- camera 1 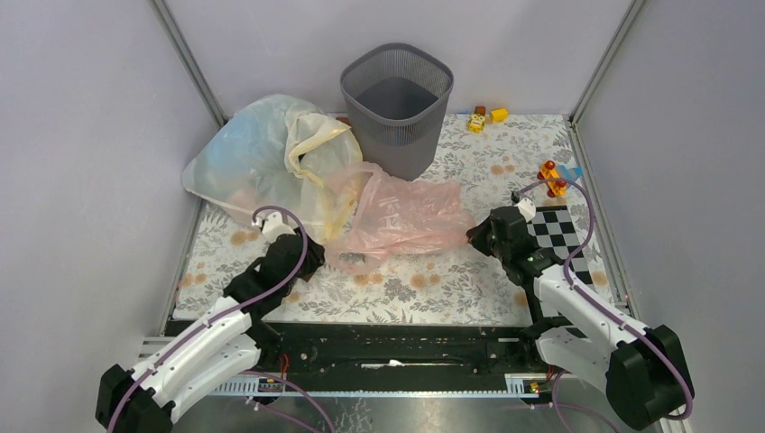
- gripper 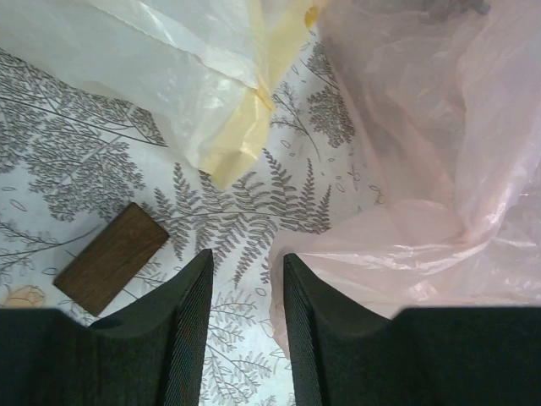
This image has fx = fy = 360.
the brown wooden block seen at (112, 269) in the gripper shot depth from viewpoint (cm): 19.4
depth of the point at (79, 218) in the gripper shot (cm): 20.0
